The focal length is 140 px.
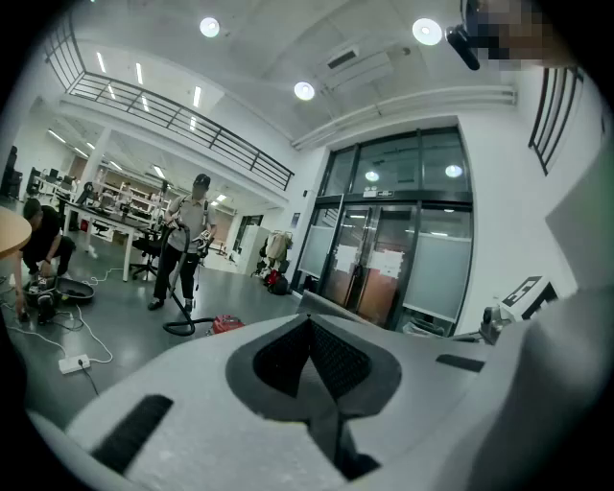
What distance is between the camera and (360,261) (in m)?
2.805

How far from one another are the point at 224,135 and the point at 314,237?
13.064 feet

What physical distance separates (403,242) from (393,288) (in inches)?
32.89

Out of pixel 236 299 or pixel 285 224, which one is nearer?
pixel 236 299

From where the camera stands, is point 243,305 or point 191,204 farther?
point 243,305

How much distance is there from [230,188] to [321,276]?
4195mm

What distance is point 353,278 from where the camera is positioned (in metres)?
2.788

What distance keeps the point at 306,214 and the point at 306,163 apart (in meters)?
2.110

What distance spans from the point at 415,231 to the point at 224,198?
641.4cm

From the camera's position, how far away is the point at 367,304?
8.059ft

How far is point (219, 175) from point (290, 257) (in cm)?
295.2

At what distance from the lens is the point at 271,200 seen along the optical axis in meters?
4.449

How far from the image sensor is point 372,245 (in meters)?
2.708

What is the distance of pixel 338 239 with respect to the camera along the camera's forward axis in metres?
3.322

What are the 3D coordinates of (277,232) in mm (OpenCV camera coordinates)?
(-851, -346, 4198)

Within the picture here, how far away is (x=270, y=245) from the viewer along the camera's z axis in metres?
3.875

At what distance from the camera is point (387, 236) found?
253.8 cm

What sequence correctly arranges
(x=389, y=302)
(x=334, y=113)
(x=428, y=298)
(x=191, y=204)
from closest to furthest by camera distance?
1. (x=191, y=204)
2. (x=428, y=298)
3. (x=389, y=302)
4. (x=334, y=113)

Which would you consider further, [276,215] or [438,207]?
[276,215]

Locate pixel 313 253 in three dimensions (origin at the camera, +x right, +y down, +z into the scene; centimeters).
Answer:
(17.7, 25.1, 379.9)

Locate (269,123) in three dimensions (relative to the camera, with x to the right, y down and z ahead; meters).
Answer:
(-1.313, -4.259, 4.104)

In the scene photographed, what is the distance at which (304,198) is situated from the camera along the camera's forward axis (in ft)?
13.682

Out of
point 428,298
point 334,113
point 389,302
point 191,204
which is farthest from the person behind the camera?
point 334,113
